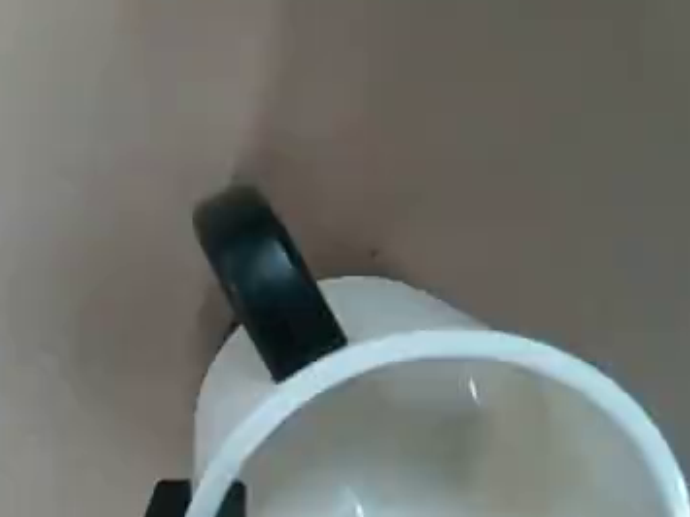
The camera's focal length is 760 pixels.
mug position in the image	<446, 502>
